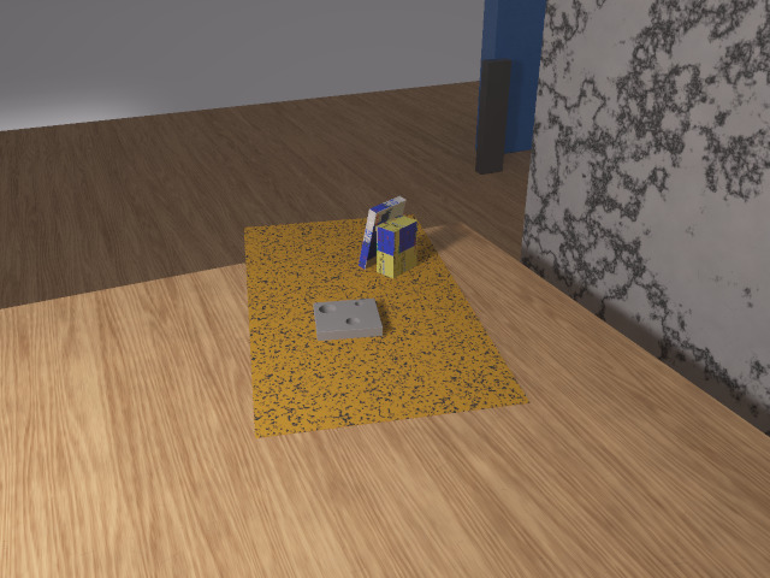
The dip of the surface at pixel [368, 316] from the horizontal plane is 0°.
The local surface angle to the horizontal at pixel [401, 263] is 90°.
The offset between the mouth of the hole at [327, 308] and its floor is 9 millimetres.
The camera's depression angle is 28°.
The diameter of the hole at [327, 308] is 26 millimetres.
